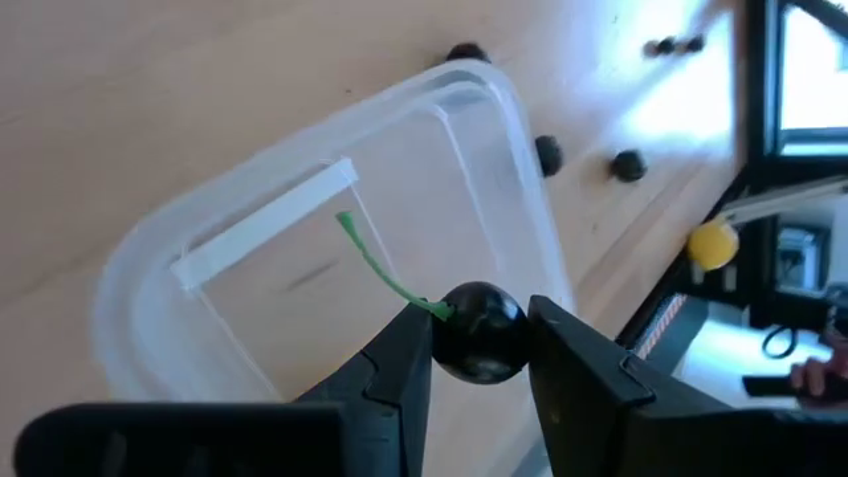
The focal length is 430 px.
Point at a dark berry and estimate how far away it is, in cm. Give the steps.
Location: (478, 330)
Endpoints: (480, 281), (480, 383)
Apparent span = 383 - 281 = 102 px
Actual span: about 2.4 cm
Depth = focal length * actual span / apparent span = 430 * 2.4 / 102 = 10.1 cm
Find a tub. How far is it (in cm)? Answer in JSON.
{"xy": [504, 158], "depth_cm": 25.8}
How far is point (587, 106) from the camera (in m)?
0.304
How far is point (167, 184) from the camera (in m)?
0.150
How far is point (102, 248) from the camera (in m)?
0.141
